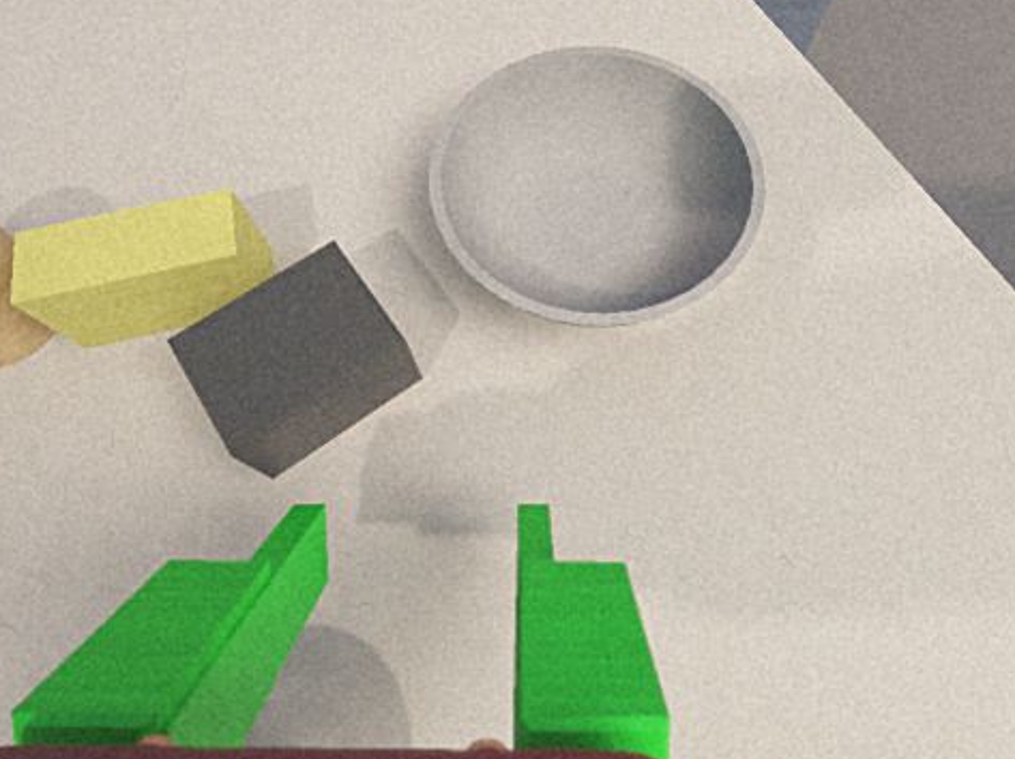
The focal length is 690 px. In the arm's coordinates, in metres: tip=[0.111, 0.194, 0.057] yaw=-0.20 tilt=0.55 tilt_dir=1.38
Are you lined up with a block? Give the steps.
Block: at (295, 361)
Where the gripper would land: (440, 551)
Offset right in the image ≈ -0.031 m
Offset up in the image ≈ 0.039 m
Image right, in the arm's axes = (cos(yaw), sin(yaw)) = (cos(-0.20), sin(-0.20)) = (0.980, -0.199)
Image up, in the arm's axes = (-sin(yaw), cos(yaw)) = (0.199, 0.980)
Move = offset right × image right + offset up × image up = -0.031 × (0.980, -0.199) + 0.039 × (0.199, 0.980) = (-0.023, 0.044) m
Goal = tip + move = (0.111, 0.194) + (-0.023, 0.044) = (0.088, 0.238) m
Length of the move = √((-0.023)² + 0.044²) = 0.050 m
Lined up (within 0.02 m)? 0.050 ≥ 0.02, so no
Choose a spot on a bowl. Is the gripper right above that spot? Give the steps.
Bowl: at (597, 185)
Where the gripper would land: (440, 551)
Offset right in the image ≈ 0.042 m
Offset up in the image ≈ 0.102 m
Image right, in the arm's axes = (cos(yaw), sin(yaw)) = (cos(-0.20), sin(-0.20)) = (0.980, -0.199)
Image up, in the arm's axes = (-sin(yaw), cos(yaw)) = (0.199, 0.980)
Move = offset right × image right + offset up × image up = 0.042 × (0.980, -0.199) + 0.102 × (0.199, 0.980) = (0.061, 0.092) m
Goal = tip + move = (0.111, 0.194) + (0.061, 0.092) = (0.172, 0.286) m
Length of the move = √(0.061² + 0.092²) = 0.110 m
Lined up (within 0.02 m)? 0.110 ≥ 0.02, so no
